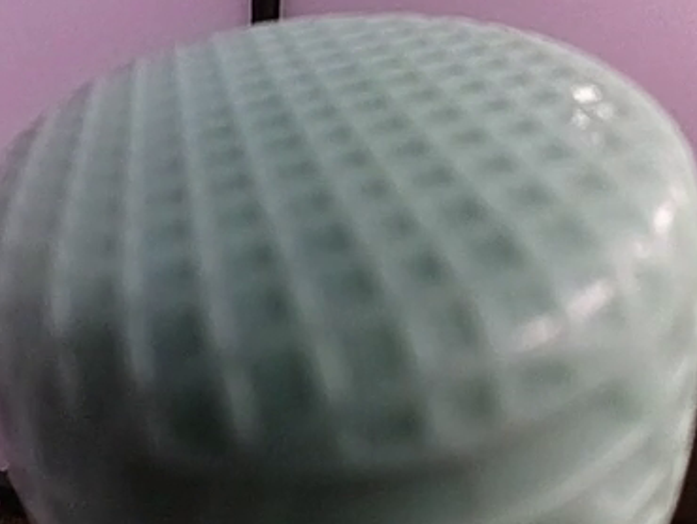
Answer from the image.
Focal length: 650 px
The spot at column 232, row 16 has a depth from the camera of 31.9 in.
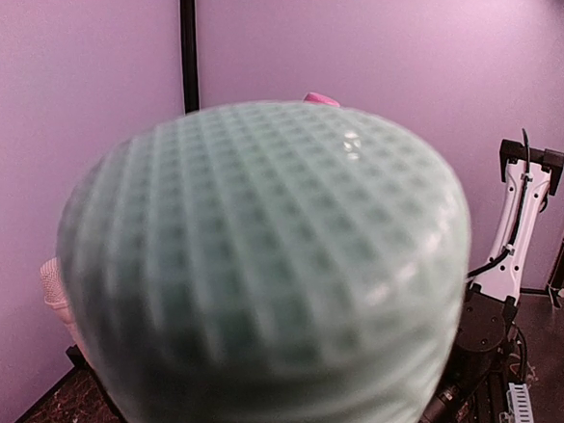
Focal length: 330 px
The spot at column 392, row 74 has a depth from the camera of 26.4 in.
